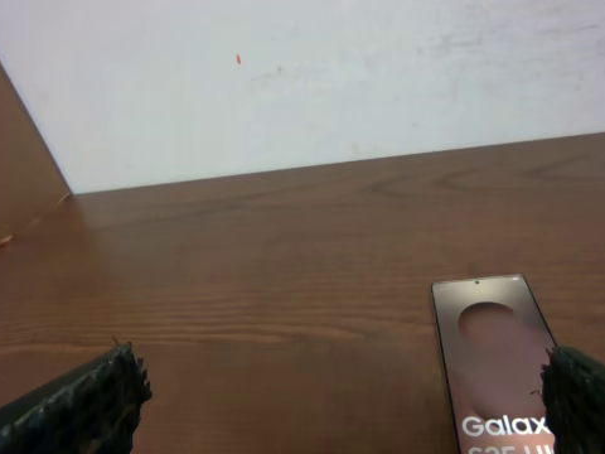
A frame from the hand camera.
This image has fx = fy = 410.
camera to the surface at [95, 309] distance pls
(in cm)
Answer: 42.3 cm
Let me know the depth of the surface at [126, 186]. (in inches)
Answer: 27.5 in
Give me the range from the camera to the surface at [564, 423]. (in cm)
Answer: 8.4 cm
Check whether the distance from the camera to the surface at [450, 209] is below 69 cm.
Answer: Yes
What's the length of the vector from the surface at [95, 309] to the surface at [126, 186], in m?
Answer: 0.325 m
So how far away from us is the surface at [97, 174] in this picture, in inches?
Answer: 27.4 in
